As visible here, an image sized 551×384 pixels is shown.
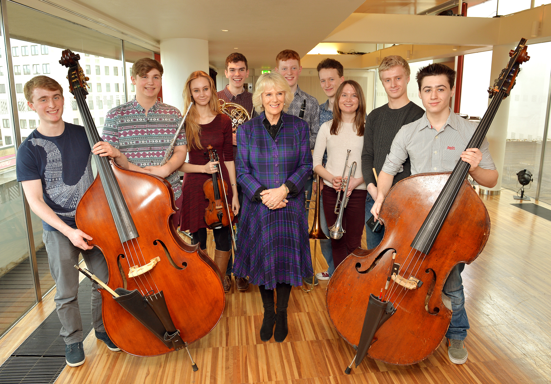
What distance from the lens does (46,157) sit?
6.89 ft

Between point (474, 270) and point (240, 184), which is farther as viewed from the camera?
point (474, 270)

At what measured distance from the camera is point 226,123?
288cm

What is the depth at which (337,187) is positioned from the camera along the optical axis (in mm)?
2746

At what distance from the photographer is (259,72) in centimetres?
1352

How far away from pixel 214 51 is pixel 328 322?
6.49m

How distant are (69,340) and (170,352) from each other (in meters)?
0.64

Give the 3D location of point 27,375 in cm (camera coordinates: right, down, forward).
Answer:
(-148, 110, 220)

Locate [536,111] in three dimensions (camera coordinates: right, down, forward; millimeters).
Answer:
(4587, -1424, 6449)

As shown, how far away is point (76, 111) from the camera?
3910mm

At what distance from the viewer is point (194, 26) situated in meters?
4.86

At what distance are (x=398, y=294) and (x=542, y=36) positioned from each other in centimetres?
559

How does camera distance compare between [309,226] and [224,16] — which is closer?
[224,16]

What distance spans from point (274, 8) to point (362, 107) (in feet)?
5.92

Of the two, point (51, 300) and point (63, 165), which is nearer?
point (63, 165)

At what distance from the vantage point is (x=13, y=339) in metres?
2.58

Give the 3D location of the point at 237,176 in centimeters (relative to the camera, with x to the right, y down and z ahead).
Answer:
(-25, -10, 242)

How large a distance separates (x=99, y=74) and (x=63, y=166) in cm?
282

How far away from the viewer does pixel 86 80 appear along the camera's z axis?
206 cm

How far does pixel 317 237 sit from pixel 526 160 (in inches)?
231

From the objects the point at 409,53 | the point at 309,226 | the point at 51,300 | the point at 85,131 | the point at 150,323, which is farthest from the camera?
the point at 409,53

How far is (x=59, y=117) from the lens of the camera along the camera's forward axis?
7.01 ft

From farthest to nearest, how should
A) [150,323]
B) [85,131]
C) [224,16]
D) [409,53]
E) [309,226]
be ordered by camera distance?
[409,53], [309,226], [224,16], [85,131], [150,323]
